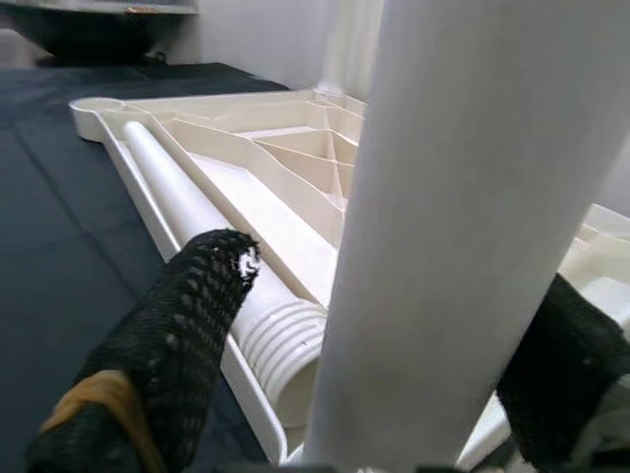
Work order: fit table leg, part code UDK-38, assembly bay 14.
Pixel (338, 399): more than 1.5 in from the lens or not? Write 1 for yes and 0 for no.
1
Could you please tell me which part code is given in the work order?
The part code in the work order is UDK-38.
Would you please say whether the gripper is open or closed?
The gripper is open, with its fingers spread apart.
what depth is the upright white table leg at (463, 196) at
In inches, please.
2.2 in
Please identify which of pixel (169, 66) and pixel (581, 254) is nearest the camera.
pixel (581, 254)
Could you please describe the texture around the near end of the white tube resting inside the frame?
Raised ring-shaped ridges
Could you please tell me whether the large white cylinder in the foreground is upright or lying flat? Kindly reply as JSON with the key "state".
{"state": "upright"}
